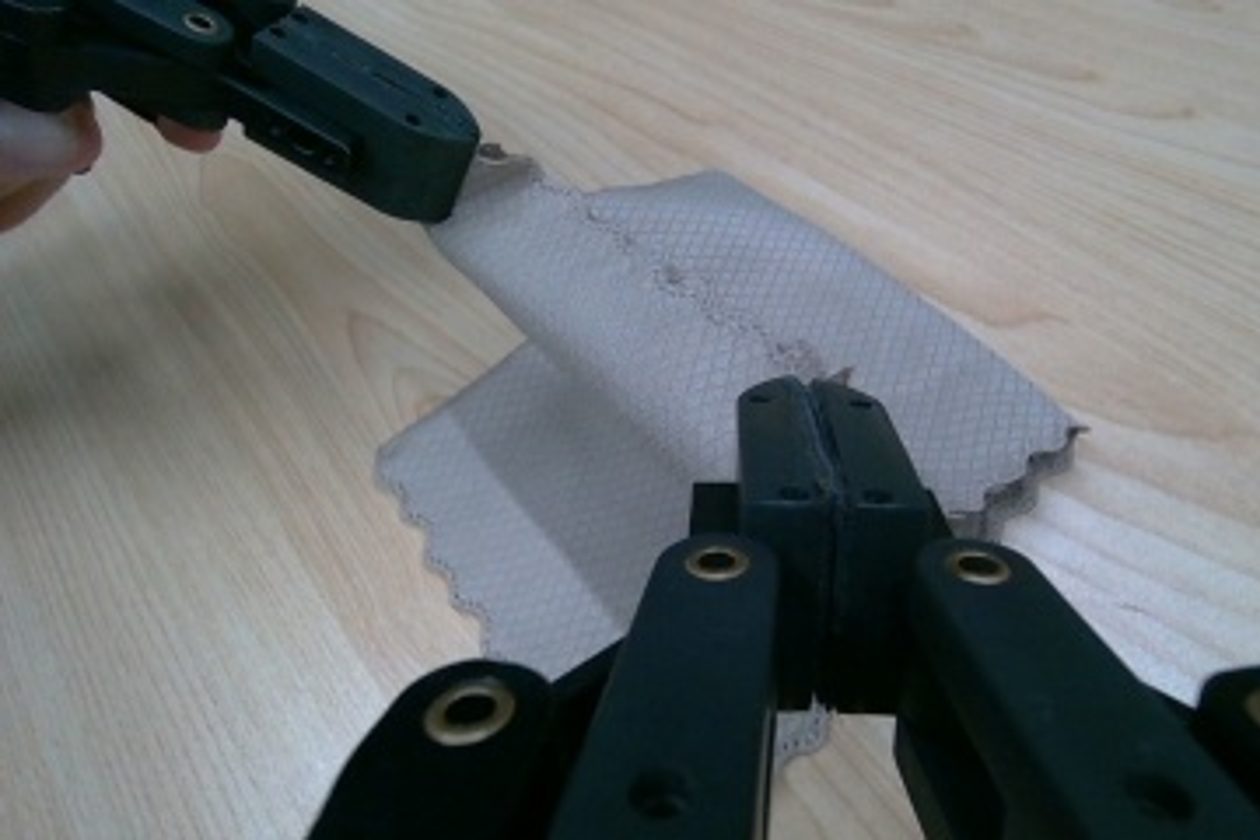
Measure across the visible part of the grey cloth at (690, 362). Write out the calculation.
Real size ≈ 13.9 cm
Edges: (382, 462), (908, 292)
Size in the image = √((908 − 382)² + (462 − 292)²) = 553 px
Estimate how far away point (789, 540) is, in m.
0.078
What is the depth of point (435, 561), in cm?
17.6
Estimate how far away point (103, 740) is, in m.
0.163
